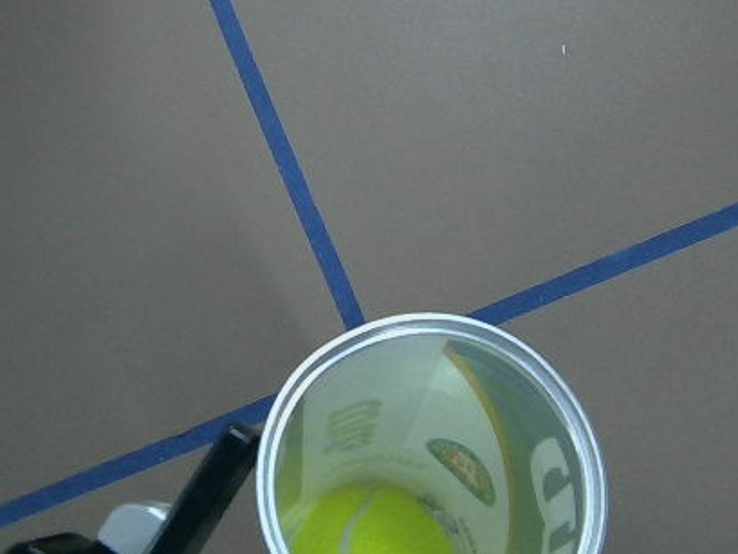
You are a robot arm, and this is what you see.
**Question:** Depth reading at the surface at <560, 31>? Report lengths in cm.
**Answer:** 40.8

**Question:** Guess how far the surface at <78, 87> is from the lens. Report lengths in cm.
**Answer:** 42.1

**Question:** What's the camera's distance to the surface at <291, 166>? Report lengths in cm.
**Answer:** 40.8

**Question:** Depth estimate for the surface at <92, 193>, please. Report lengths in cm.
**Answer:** 41.3

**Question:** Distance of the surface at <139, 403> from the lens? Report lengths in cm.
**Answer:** 39.7

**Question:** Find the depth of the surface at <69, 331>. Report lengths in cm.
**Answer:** 40.4

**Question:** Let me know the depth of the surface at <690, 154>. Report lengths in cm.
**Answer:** 39.6

